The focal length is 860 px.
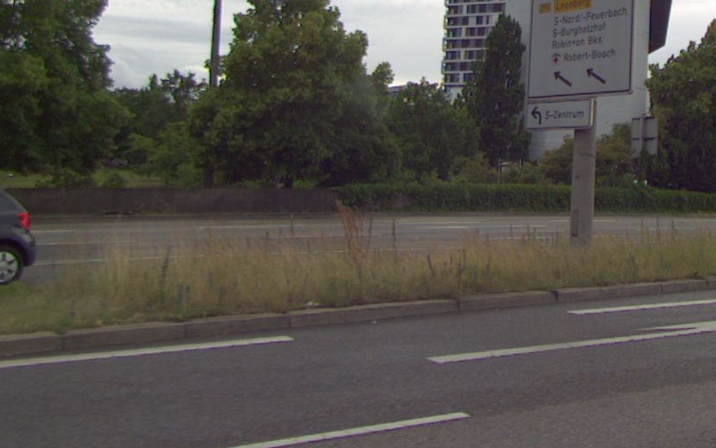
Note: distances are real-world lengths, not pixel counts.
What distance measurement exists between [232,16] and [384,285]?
24217 millimetres

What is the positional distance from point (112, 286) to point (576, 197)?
3139 cm

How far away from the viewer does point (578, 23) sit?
13.7 metres

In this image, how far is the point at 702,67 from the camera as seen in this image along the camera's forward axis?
46929 millimetres

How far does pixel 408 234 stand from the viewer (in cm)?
1190

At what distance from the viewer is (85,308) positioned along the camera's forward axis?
882 centimetres

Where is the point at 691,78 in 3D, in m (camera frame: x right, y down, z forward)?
(19.44, -8.09, 47.56)

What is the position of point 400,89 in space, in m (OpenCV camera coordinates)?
(3.90, -11.53, 76.27)

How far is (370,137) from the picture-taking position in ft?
112

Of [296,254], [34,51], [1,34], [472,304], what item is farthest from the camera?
[1,34]

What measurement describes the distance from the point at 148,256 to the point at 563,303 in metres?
4.84

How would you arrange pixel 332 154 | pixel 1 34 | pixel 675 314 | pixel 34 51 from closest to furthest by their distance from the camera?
pixel 675 314
pixel 34 51
pixel 1 34
pixel 332 154

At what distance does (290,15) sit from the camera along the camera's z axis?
32.2m

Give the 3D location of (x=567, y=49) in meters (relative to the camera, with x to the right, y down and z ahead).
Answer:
(3.51, -2.81, 13.92)

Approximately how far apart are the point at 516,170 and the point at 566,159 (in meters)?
5.73

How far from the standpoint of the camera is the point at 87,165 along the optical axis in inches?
1237

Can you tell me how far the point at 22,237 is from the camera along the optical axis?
42.3 ft

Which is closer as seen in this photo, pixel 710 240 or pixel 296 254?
pixel 296 254

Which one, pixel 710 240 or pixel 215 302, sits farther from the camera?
pixel 710 240

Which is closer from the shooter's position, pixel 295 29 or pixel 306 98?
pixel 295 29

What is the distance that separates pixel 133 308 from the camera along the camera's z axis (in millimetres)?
9124

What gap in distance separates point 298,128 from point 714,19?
1121 inches

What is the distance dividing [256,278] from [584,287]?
14.2 ft
